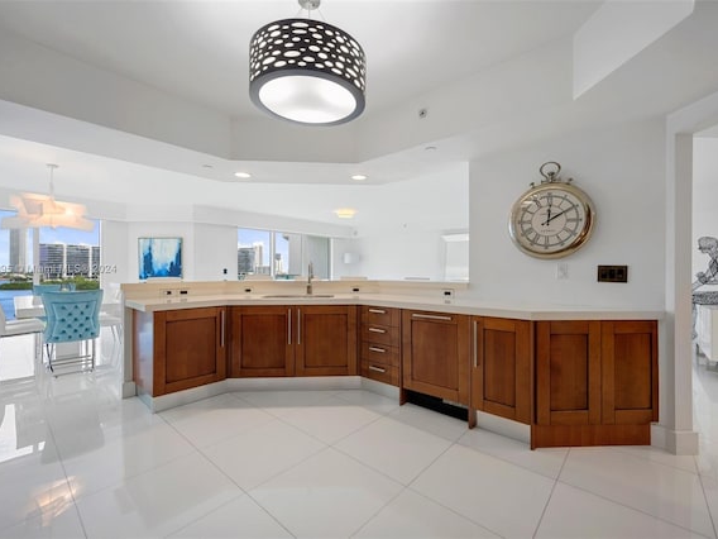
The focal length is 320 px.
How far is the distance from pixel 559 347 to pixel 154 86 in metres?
3.43

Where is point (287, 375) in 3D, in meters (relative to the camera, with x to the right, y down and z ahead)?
(-0.66, 0.97, 2.96)

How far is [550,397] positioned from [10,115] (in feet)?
12.9

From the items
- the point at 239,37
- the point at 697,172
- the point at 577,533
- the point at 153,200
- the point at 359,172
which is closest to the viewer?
the point at 577,533

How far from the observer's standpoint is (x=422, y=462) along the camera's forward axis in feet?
6.23

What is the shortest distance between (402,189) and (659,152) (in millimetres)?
3531

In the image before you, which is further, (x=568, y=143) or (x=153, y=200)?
(x=153, y=200)

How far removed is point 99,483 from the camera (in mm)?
1678

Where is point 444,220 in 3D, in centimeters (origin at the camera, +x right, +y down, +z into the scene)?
(214, -122, 803)

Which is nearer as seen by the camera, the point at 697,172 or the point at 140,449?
the point at 140,449

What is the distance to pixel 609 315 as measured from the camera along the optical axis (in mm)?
2028

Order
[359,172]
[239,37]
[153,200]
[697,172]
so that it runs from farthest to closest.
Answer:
1. [153,200]
2. [697,172]
3. [359,172]
4. [239,37]

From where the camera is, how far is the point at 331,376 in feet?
9.89

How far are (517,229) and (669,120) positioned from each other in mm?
1089

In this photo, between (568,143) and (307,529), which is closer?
(307,529)

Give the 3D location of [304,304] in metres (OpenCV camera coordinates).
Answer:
(-0.51, 0.32, 2.97)

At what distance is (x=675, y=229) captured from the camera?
2008mm

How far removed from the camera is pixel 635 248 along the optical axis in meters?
2.20

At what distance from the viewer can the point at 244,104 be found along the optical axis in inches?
105

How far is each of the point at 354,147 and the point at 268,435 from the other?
249 cm

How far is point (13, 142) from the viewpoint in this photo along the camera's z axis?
330 centimetres

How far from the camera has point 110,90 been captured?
2246mm

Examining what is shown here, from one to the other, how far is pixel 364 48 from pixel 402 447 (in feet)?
8.34
